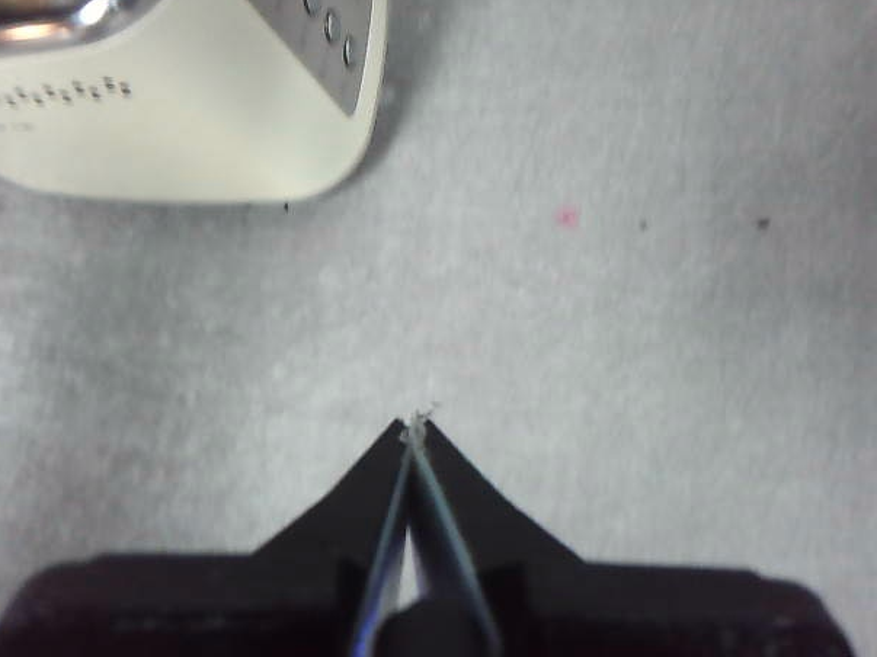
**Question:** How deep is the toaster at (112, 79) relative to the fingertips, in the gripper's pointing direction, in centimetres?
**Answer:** 12.8 cm forward.

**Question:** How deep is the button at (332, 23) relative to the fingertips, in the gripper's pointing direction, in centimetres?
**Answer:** 19.9 cm forward.

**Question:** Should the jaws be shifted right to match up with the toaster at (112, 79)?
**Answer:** No

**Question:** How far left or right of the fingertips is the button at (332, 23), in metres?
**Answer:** That's 0.039 m to the left.

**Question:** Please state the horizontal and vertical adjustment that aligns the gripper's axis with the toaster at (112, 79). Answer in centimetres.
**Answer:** The gripper should go 10.8 cm to the left and 6.3 cm up.

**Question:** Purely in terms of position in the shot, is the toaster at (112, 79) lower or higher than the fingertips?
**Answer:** In the shot, the toaster at (112, 79) appears higher than the fingertips.

